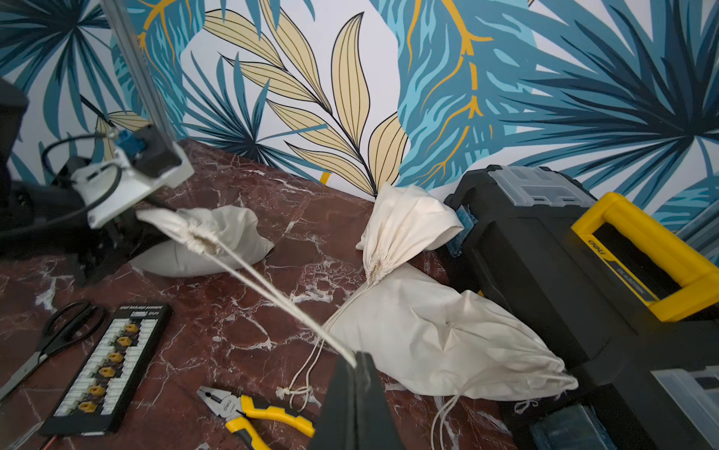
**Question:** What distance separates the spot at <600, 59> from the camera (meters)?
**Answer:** Approximately 0.361 m.

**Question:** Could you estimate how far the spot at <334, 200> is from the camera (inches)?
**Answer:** I'd say 24.1 in.

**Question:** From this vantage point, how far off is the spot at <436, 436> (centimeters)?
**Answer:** Depth: 31.0 cm.

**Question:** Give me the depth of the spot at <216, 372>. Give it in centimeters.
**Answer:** Roughly 33.4 cm from the viewpoint.

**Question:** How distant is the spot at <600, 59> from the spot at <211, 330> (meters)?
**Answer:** I'd say 0.672 m.

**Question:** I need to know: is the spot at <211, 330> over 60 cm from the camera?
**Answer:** nope

